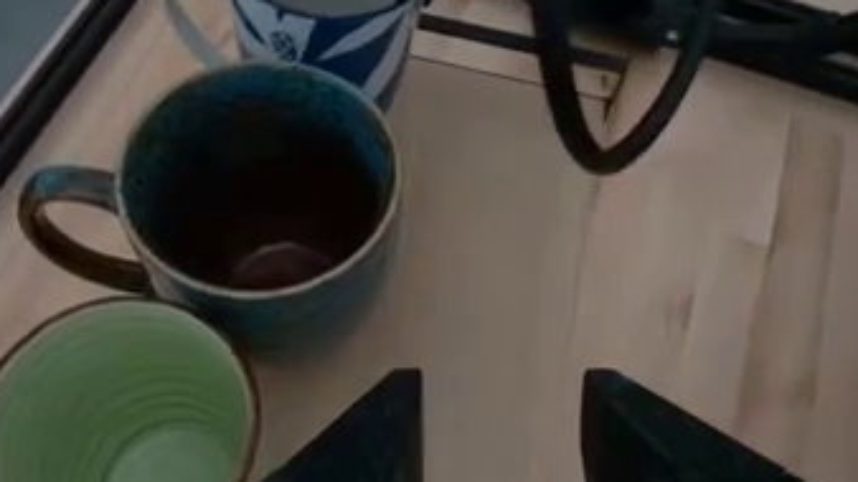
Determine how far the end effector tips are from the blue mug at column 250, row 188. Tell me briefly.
Estimated at 10.2 in.
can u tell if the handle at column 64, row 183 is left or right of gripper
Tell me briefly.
My answer: left.
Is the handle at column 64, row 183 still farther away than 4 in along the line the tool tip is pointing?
yes
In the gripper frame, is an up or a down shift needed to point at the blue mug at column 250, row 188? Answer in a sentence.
Shift down.
